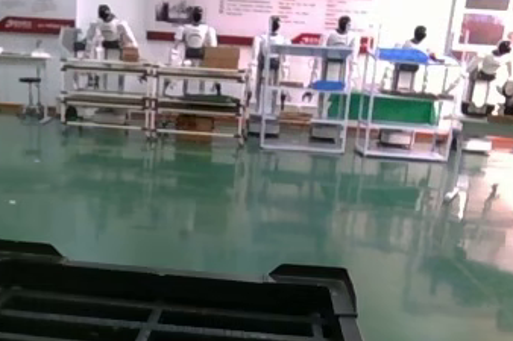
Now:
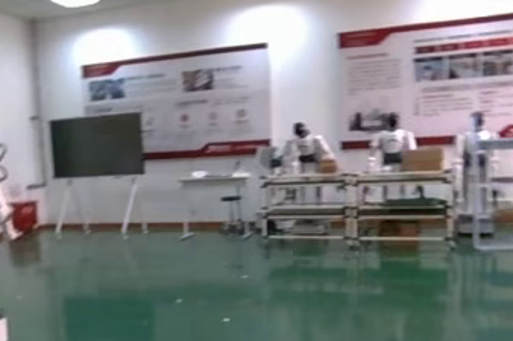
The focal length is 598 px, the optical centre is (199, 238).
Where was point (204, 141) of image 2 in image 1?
[2, 14]
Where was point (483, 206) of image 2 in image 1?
[272, 108]
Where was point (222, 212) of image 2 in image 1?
[20, 94]
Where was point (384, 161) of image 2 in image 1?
[186, 55]
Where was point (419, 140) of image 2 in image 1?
[220, 38]
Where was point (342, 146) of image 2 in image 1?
[147, 35]
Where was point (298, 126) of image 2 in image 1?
[103, 9]
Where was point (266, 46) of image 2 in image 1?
out of view
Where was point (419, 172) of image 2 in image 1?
[217, 69]
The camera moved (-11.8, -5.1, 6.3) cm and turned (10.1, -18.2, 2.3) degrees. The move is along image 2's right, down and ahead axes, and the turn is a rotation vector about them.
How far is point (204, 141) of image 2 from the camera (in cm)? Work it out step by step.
Same point in image 1: (2, 14)
Lens distortion: small
Without the rotation = (2, 14) rotated by (-10.1, 18.2, -2.3) degrees = (197, 140)
Disparity in x = 197 - 204 = -7 px, too small to triangulate
Estimated depth: about 786.7 cm
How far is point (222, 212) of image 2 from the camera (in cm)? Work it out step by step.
Same point in image 1: (20, 94)
Lens distortion: small
Without the rotation = (20, 94) rotated by (-10.1, 18.2, -2.3) degrees = (214, 210)
Disparity in x = 214 - 222 = -8 px, too small to triangulate
Estimated depth: about 776.1 cm
